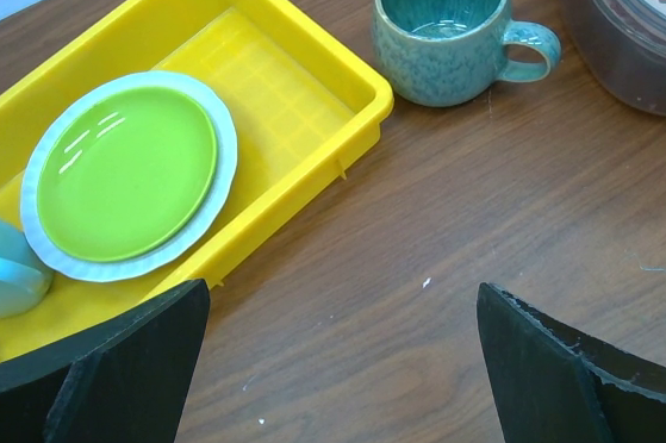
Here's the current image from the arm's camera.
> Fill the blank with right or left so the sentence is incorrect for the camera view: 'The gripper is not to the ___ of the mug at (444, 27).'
left
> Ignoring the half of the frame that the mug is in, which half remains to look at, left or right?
left
